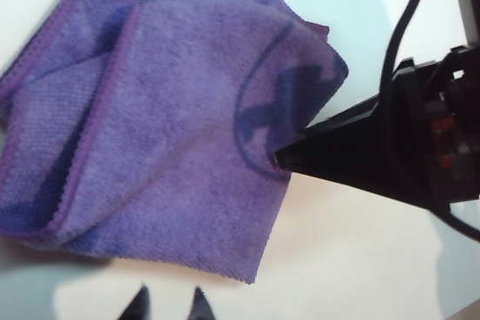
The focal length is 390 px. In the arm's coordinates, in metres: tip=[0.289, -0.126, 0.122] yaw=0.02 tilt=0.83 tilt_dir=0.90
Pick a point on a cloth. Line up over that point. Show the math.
Cloth: at (148, 102)
Spot straight below the gripper: (76, 254)
Gap right in the image ~ 0.023 m
Gap up in the image ~ 0.063 m
Image right, in the arm's axes = (cos(yaw), sin(yaw)) = (cos(0.02), sin(0.02)) = (1.000, 0.020)
Image up, in the arm's axes = (-sin(yaw), cos(yaw)) = (-0.020, 1.000)
Move = gap right * image right + gap up * image up = 0.023 * (1.000, 0.020) + 0.063 * (-0.020, 1.000) = (0.022, 0.063) m
Goal = tip + move = (0.289, -0.126) + (0.022, 0.063) = (0.311, -0.063) m
Length of the move = sqrt(0.022**2 + 0.063**2) = 0.067 m
Lined up before the move (within 0.02 m)? 0.067 >= 0.02, so no
